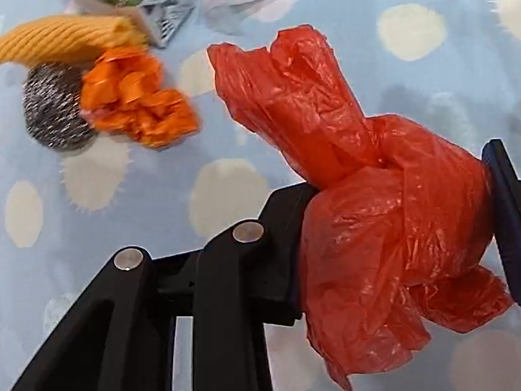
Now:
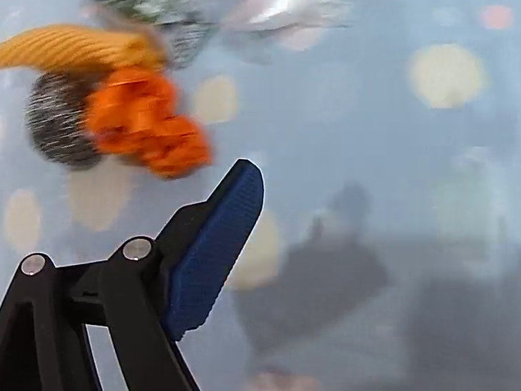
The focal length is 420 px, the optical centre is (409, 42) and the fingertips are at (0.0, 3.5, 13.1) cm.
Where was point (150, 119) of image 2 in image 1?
[140, 91]
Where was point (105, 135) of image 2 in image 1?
[99, 112]
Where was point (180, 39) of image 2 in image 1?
[162, 20]
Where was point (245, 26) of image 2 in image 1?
[221, 2]
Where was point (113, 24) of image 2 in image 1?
[99, 10]
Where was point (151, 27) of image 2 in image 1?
[136, 9]
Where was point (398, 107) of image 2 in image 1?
[366, 63]
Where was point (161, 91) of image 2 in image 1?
[148, 68]
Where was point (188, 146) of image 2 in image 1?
[176, 116]
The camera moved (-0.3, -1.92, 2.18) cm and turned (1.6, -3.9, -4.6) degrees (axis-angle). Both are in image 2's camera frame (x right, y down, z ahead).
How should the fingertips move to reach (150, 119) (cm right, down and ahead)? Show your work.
Same point in image 1: (140, 91)
Lens distortion: too large to triangulate
Depth by eye ≈ 19.3 cm
Right of the camera ≈ -14.0 cm
Down from the camera ≈ 4.2 cm
From the fingertips = (right, down, depth) - fingertips = (-14.0, 4.2, 19.3) - (0.0, 3.5, 13.1) = (-14.0, 0.7, 6.2) cm
Would closing now pinch that exact spot? no
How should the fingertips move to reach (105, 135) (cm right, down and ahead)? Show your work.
Same point in image 1: (99, 112)
Lens distortion: too large to triangulate
Depth by eye ≈ 18.3 cm
Right of the camera ≈ -16.8 cm
Down from the camera ≈ 5.1 cm
From the fingertips = (right, down, depth) - fingertips = (-16.8, 5.1, 18.3) - (0.0, 3.5, 13.1) = (-16.8, 1.6, 5.2) cm
Would closing now pinch that exact spot? no
